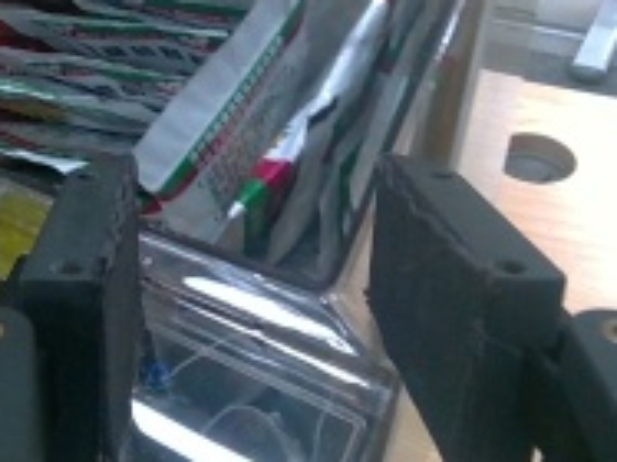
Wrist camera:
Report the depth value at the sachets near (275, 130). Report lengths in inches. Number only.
6.2
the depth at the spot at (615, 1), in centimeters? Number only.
179.7
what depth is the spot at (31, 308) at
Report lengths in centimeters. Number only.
6.7
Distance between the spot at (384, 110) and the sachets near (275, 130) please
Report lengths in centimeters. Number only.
2.4
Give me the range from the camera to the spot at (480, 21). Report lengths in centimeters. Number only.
15.3
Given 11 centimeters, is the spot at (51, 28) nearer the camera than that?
No
